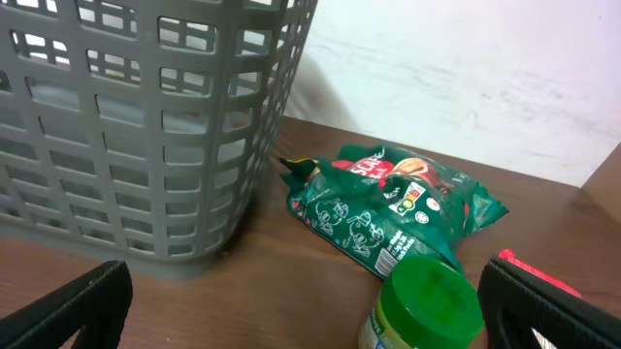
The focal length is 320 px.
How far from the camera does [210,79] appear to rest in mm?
156

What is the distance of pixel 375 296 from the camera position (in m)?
0.304

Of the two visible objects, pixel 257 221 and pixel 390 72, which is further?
pixel 390 72

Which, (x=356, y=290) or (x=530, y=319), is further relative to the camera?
(x=356, y=290)

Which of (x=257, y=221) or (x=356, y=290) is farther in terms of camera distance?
(x=257, y=221)

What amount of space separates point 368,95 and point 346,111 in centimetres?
4.9

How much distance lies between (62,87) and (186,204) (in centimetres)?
9.2

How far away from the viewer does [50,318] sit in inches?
2.52

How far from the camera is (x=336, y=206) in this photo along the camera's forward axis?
32.2 cm

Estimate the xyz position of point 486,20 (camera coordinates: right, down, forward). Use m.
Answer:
(0.291, -0.248, 0.507)

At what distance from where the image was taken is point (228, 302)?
0.266m

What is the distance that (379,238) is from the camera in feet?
0.962

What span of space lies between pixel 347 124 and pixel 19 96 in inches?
20.41

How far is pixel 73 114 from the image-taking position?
0.166 metres

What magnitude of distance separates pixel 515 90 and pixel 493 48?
0.299ft

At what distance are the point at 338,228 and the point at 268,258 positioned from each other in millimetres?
77

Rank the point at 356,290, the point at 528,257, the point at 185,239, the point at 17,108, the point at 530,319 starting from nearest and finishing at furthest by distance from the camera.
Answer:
the point at 530,319 < the point at 17,108 < the point at 185,239 < the point at 356,290 < the point at 528,257

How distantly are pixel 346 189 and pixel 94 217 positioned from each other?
231 millimetres

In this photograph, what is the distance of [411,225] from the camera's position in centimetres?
28.5

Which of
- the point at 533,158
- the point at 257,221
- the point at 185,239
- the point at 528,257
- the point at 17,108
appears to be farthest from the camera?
the point at 533,158

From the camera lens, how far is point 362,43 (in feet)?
1.781

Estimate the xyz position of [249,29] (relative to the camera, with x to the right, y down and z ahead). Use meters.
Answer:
(-0.028, -0.070, 0.153)

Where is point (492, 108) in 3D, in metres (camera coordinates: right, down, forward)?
(0.341, -0.120, 0.577)
